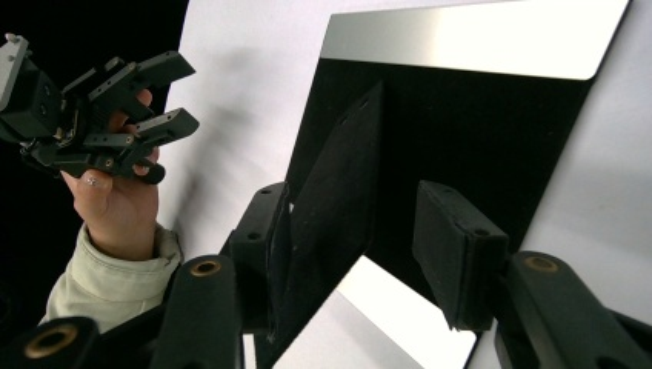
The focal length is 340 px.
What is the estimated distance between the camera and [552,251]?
0.394 ft

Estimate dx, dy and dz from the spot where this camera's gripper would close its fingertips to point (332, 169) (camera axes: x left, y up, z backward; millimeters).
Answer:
(5, 13, -40)

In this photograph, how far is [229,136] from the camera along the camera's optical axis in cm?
33.0

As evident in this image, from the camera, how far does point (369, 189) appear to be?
10.8 centimetres

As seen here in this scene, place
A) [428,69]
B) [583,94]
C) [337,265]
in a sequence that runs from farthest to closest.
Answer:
[428,69] > [583,94] > [337,265]

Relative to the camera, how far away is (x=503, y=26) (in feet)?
0.457

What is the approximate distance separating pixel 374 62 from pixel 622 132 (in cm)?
11.9

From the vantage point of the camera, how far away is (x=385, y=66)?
7.21 inches

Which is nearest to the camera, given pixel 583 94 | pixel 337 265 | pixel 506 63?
pixel 337 265

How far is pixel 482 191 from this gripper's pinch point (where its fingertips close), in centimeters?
6.1

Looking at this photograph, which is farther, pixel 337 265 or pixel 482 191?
pixel 482 191

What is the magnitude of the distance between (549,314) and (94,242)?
16.18 inches

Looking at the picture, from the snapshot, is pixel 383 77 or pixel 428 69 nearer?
pixel 428 69

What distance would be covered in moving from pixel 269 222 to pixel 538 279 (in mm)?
57

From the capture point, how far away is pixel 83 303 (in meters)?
0.385

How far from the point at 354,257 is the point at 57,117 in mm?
293

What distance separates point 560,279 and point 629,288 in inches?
2.65

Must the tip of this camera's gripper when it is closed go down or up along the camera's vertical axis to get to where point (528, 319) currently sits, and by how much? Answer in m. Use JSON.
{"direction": "down", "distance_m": 0.017}

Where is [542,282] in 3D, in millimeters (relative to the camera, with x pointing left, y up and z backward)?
(-40, -18, -62)

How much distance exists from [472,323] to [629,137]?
86 mm

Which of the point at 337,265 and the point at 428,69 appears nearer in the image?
the point at 337,265

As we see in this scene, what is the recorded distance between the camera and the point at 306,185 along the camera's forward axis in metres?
0.172

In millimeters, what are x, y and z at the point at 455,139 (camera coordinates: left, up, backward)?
(-58, 20, -148)

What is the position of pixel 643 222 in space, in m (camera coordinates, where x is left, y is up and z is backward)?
(-0.099, -0.012, -0.103)

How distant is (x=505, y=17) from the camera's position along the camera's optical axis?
0.457ft

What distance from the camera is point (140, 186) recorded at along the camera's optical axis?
1.160 feet

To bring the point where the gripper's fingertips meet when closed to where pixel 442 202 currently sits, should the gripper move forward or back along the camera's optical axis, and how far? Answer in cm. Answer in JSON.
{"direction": "back", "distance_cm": 2.6}
